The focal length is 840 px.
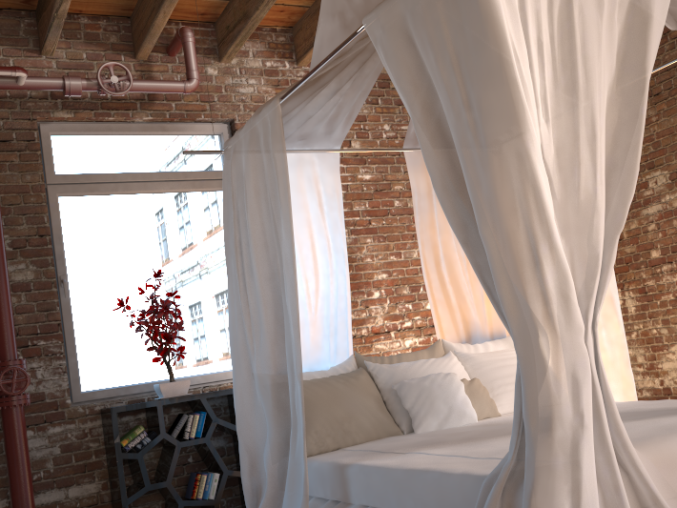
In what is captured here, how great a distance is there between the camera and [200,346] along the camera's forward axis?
5.64m

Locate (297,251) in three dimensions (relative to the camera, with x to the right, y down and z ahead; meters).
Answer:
(-0.22, -0.01, 4.57)

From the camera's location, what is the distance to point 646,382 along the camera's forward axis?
21.4ft

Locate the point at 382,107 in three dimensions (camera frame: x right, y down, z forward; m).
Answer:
(0.34, -1.12, 6.51)

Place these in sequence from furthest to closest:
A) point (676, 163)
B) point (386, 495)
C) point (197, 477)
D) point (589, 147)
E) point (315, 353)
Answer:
point (676, 163) → point (197, 477) → point (315, 353) → point (386, 495) → point (589, 147)

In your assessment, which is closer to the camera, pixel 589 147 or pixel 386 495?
pixel 589 147

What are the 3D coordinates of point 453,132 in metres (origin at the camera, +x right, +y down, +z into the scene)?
(0.36, -0.38, 2.67)

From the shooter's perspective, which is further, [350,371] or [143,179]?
[143,179]

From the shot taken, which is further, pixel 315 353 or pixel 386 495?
pixel 315 353

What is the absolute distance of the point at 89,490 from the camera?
508 centimetres

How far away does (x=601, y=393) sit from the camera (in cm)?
242

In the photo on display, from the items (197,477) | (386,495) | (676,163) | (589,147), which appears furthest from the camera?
(676,163)

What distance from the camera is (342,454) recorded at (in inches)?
152

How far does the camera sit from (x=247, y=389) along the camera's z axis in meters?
4.23

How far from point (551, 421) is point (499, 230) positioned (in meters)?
0.58

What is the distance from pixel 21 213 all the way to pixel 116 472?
1.67m

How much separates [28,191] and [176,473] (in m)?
1.98

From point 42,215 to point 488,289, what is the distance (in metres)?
3.51

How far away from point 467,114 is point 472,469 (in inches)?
46.6

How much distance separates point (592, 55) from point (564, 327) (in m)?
0.86

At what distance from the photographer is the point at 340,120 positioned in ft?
15.1

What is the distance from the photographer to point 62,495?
5013 millimetres

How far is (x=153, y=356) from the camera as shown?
5492 mm
